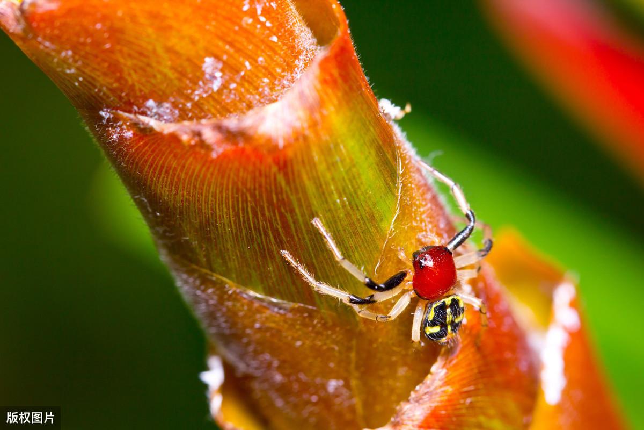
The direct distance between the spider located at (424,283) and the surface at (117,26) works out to 2.9 centimeters.
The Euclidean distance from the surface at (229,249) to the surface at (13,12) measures 1.8 centimeters.
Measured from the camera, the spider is 7.1 centimeters away.
